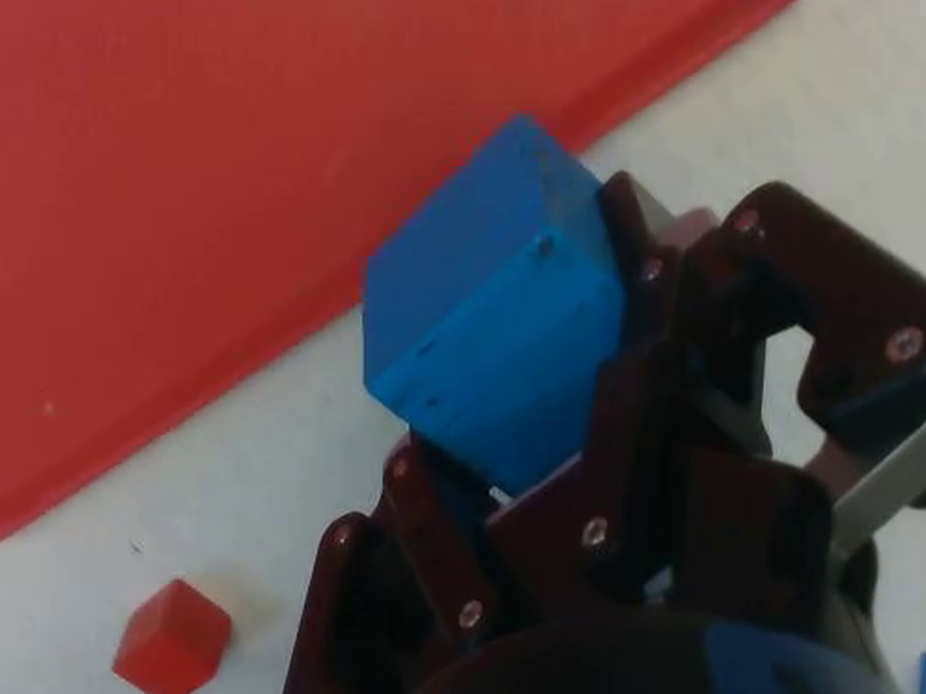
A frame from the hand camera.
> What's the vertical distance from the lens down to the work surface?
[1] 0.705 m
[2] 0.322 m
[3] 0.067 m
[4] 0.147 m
[2] 0.322 m
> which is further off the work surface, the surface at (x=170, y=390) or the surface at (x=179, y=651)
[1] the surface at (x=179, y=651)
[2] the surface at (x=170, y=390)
[1] the surface at (x=179, y=651)
